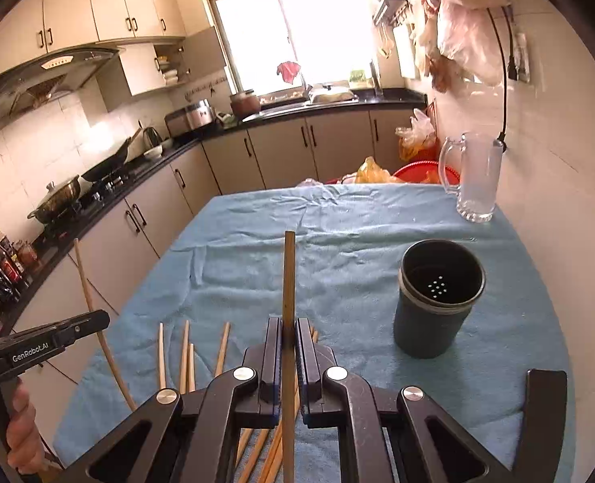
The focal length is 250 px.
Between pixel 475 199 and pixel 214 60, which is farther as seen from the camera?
pixel 214 60

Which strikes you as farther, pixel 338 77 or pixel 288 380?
pixel 338 77

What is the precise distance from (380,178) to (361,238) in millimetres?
503

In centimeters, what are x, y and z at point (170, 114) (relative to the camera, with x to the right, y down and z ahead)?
(-84.4, -89.0, 136.6)

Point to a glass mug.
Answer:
(476,179)

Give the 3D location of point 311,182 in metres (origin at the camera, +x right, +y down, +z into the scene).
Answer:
(0.056, -0.231, 0.943)

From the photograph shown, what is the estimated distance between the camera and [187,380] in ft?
0.78

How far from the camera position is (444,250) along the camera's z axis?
211 mm

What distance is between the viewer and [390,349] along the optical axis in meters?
0.23

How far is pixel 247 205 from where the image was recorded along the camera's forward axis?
1.842 feet

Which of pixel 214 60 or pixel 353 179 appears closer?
pixel 353 179

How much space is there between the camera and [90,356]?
0.67m

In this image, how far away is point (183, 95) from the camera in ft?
5.78

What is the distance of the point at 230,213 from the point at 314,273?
0.29 metres

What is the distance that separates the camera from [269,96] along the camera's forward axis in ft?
5.88

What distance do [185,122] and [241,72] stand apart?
753 millimetres

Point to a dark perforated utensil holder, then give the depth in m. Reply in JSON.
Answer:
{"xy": [438, 304], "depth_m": 0.163}

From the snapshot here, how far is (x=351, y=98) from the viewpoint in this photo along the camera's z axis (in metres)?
1.33

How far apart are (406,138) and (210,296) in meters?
1.14
